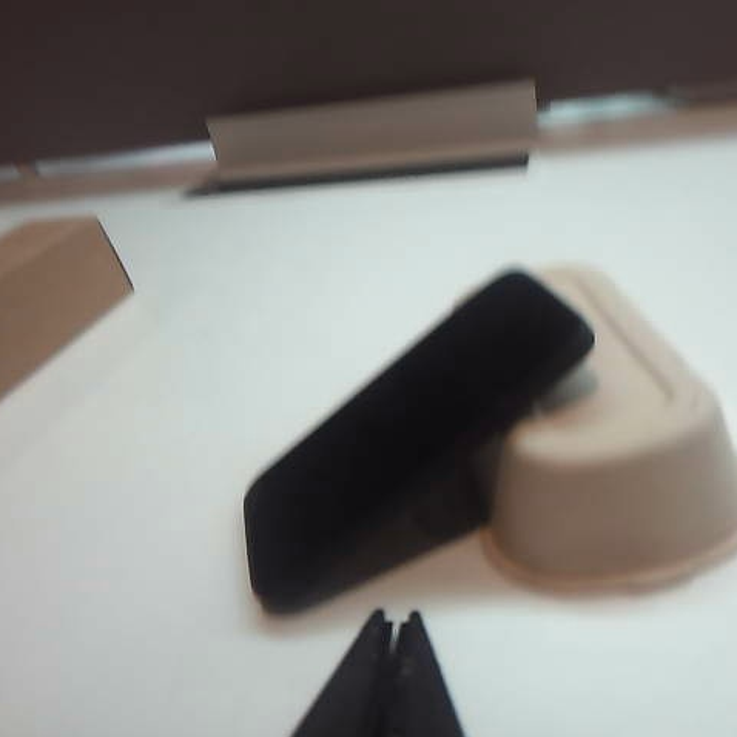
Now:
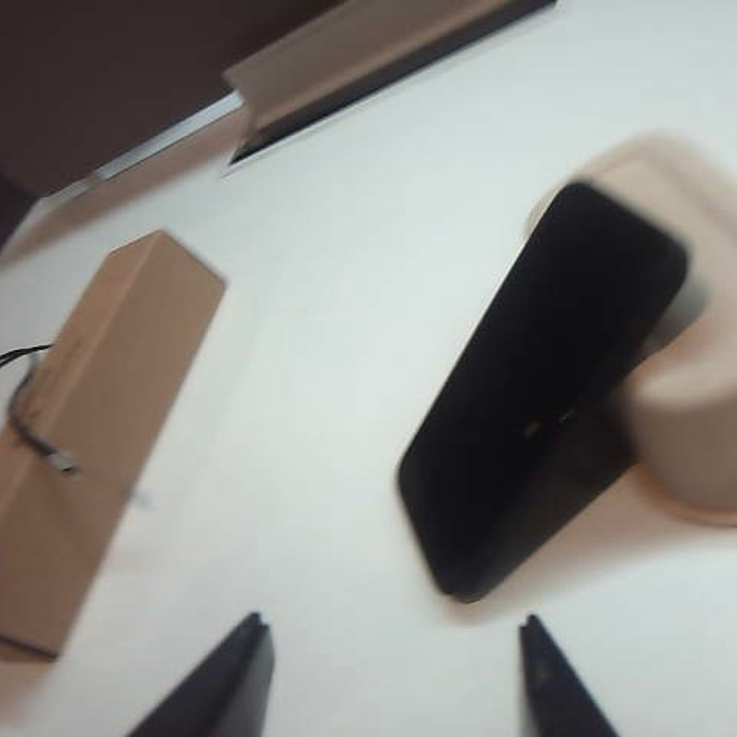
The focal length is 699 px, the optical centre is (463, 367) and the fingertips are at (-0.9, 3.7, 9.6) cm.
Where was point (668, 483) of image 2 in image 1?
[512, 544]
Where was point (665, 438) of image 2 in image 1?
[525, 497]
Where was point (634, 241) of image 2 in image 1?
[551, 320]
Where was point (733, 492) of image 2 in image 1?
[567, 560]
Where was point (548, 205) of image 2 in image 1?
[486, 286]
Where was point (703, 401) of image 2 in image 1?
[572, 464]
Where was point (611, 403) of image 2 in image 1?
[484, 458]
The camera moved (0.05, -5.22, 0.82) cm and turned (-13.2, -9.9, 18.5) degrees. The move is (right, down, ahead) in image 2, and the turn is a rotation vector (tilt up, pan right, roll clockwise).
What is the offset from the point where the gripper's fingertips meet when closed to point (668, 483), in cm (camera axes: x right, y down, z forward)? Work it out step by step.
Same point in image 1: (512, 544)
Lens distortion: small
Corrected for the turn = (512, 544) rotated by (13.2, 9.9, -18.5) degrees = (660, 341)
Shift in y = 341 - 483 = -142 px
Pixels from centre = 341 - 367 = -26 px
Depth = (focal length * move down - pixels from centre * move ahead) / shift = (699 * (-5.22) - (-26) * 0.82) / (-142) = (-3648.78 - (-21.32)) / (-142) = -3627.46 / (-142) = 25.5 cm
Right of the camera = (x - centre x) * depth / focal length = (668 - 463) * 25.5 / 699 = 7.5 cm
Down from the camera = (y - centre y) * depth / focal length = (483 - 367) * 25.5 / 699 = 4.2 cm
From the fingertips = (right, down, depth) - fingertips = (7.5, 4.2, 25.5) - (-0.9, 3.7, 9.6) = (8.4, 0.5, 15.9) cm
Is that point where the fingertips would close? no
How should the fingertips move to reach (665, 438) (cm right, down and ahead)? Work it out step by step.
Same point in image 1: (525, 497)
Lens distortion: small
Corrected for the turn = (525, 497) rotated by (13.2, 9.9, -18.5) degrees = (660, 292)
Shift in y = 292 - 438 = -146 px
Pixels from centre = 292 - 367 = -75 px
Depth = (focal length * move down - pixels from centre * move ahead) / shift = (699 * (-5.22) - (-75) * 0.82) / (-146) = (-3648.78 - (-61.5)) / (-146) = -3587.28 / (-146) = 24.6 cm
Right of the camera = (x - centre x) * depth / focal length = (665 - 463) * 24.6 / 699 = 7.1 cm
Down from the camera = (y - centre y) * depth / focal length = (438 - 367) * 24.6 / 699 = 2.5 cm
From the fingertips = (right, down, depth) - fingertips = (7.1, 2.5, 24.6) - (-0.9, 3.7, 9.6) = (8.0, -1.2, 15.0) cm
Is that point where the fingertips would close? no
